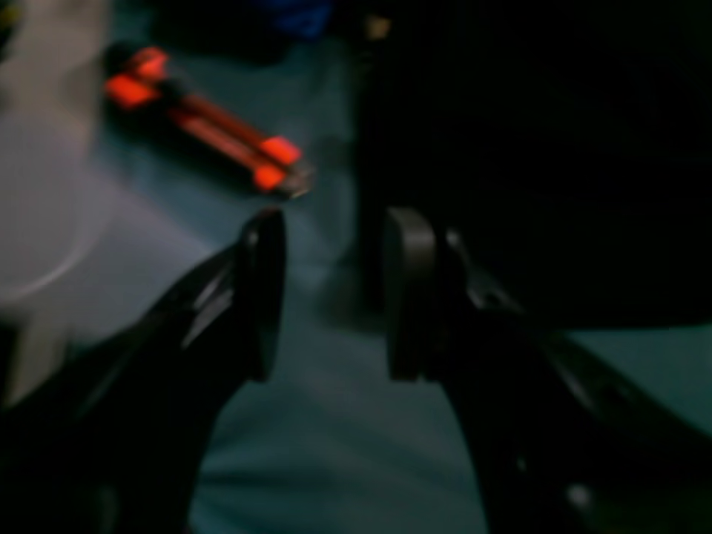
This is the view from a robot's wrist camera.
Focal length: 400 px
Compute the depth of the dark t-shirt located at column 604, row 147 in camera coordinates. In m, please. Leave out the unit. 0.298
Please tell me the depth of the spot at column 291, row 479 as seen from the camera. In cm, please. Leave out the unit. 22.4
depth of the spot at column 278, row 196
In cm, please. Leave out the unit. 26.9
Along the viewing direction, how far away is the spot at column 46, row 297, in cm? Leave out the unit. 23.9
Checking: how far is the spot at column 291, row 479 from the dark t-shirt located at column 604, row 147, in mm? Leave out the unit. 309
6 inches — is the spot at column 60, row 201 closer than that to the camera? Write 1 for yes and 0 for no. 0
